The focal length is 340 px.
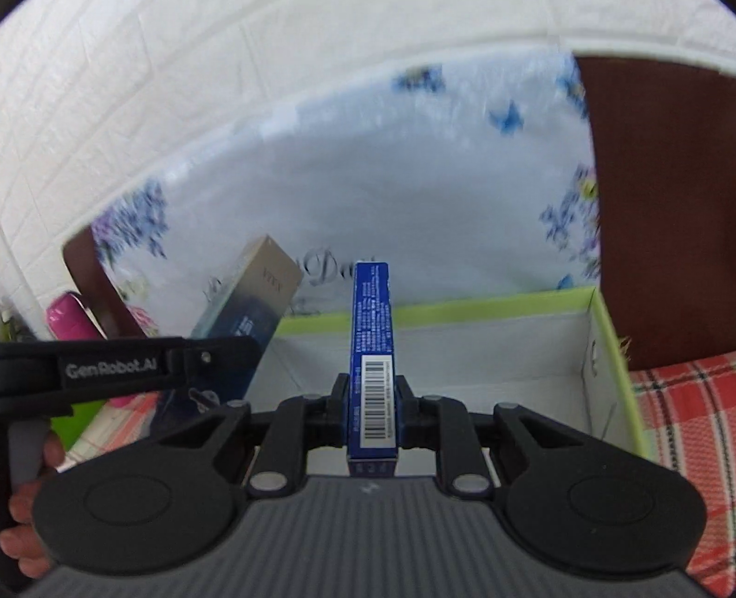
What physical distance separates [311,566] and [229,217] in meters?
0.255

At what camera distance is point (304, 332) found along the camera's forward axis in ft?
0.945

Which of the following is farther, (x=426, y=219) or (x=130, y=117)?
(x=130, y=117)

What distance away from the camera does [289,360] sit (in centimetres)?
31.4

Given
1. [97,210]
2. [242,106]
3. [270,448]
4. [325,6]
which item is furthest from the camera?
[97,210]

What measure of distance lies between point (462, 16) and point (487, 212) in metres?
0.128

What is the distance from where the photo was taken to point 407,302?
249 millimetres

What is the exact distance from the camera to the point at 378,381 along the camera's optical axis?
0.121m

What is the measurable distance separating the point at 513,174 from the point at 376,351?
13.2 centimetres

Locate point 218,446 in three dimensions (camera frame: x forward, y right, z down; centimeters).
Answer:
(6.5, -3.2, 3.2)

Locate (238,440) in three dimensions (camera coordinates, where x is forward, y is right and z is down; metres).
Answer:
(0.076, -0.032, 0.035)

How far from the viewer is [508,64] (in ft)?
0.483

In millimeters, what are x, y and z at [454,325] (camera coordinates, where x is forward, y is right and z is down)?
(240, 61, 19)

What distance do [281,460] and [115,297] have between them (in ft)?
1.432

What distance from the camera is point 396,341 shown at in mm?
262

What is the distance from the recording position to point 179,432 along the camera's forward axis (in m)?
0.071

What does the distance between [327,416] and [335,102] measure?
17.7 cm

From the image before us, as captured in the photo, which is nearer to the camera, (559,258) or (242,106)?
(559,258)

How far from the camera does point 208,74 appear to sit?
8.17 inches

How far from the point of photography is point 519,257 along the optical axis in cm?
20.6

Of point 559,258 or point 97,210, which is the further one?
point 97,210

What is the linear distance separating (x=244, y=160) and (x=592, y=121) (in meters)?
0.227

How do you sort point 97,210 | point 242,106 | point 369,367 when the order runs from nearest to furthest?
point 369,367 < point 242,106 < point 97,210
